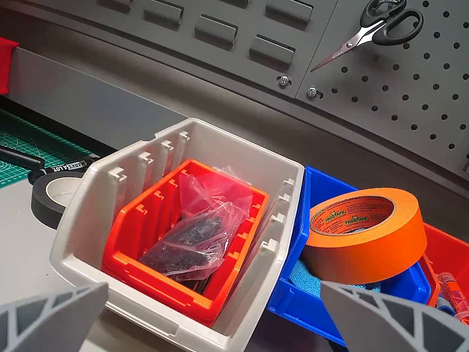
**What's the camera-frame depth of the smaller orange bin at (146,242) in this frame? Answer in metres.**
0.285 metres

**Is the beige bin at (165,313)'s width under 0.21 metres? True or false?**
true

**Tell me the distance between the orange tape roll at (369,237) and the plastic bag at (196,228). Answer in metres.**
0.151 metres

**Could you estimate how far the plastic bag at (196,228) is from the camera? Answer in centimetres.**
30.5 centimetres

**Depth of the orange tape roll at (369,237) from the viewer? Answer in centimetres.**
23.7 centimetres

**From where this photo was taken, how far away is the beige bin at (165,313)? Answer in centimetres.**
21.2 centimetres

